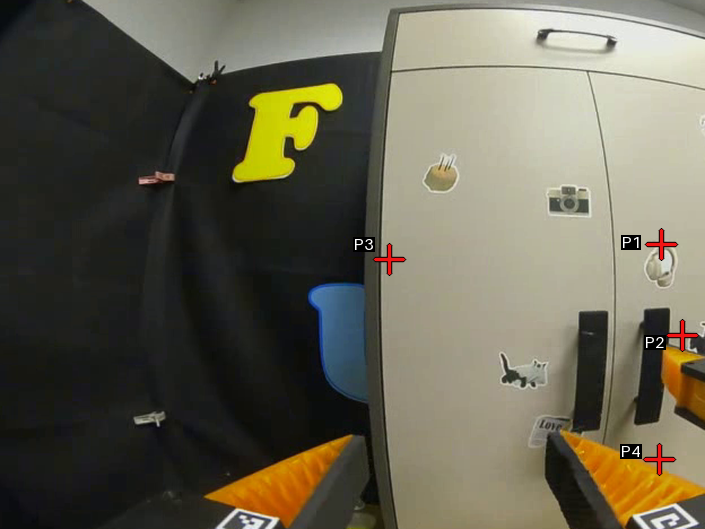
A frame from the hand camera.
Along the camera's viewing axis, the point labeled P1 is 28.8 cm out.
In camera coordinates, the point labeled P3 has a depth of 39.1 cm.
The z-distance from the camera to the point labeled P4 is 25.9 cm.
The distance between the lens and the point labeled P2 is 26.7 cm.
